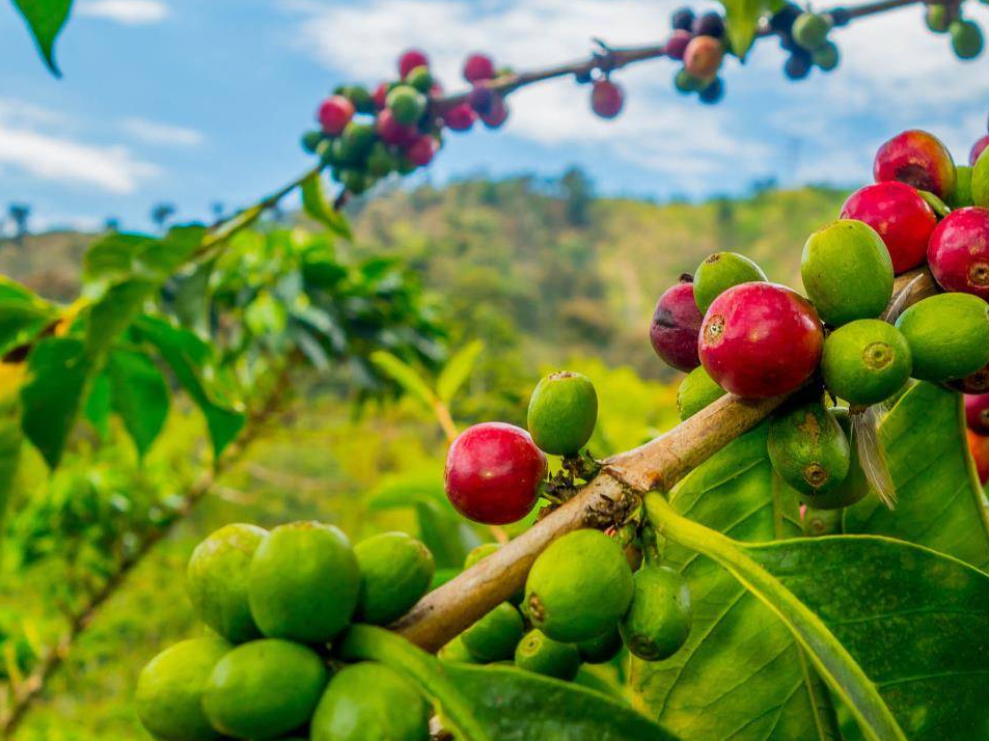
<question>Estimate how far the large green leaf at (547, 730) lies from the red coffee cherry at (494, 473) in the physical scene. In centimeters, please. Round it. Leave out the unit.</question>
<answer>4</answer>
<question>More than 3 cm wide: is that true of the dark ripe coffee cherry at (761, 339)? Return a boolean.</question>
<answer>False</answer>
